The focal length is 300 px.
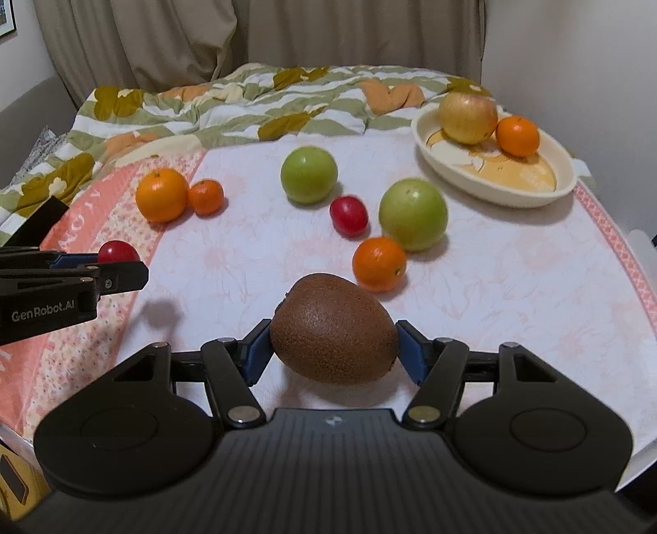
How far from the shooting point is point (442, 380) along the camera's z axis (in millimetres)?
71

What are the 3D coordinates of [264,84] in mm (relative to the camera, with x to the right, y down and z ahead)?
(-256, -632, 1009)

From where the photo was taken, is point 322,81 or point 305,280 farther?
point 322,81

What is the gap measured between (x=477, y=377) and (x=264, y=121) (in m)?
0.859

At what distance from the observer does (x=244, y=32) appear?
1082 mm

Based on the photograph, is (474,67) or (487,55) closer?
(487,55)

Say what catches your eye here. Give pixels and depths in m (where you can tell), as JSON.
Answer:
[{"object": "pale pink floral sheet", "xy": [492, 287], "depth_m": 0.209}, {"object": "fuzzy brown kiwi", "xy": [335, 328], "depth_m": 0.115}, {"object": "green apples", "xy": [412, 214], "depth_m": 0.208}, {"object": "cream oval dish", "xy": [447, 158]}]

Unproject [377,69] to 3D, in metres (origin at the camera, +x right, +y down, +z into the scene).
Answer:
(0.192, -0.773, 1.118)

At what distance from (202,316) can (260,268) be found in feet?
0.191

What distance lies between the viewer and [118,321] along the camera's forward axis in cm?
20.7

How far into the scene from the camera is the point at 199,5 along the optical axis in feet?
2.873

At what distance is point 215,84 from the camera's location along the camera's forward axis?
106.0cm

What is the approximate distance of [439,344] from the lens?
0.320ft

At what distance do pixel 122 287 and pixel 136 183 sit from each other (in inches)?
10.72

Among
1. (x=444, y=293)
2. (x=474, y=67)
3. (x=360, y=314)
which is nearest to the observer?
(x=360, y=314)

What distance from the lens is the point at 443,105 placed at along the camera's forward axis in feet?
1.029

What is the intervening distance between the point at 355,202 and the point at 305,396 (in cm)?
15.1

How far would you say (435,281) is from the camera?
8.57 inches
